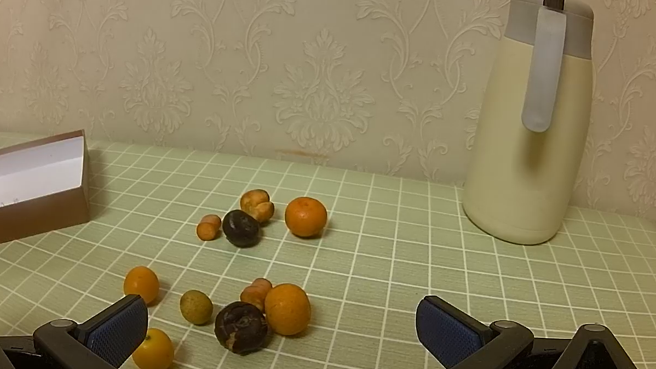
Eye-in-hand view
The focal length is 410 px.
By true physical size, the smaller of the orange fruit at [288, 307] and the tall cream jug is the orange fruit.
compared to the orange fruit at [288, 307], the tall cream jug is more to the right in this shot.
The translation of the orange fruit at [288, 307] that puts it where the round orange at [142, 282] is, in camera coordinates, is 5 inches to the left, 0 inches up and 1 inch forward.
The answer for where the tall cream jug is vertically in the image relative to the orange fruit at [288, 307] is up.
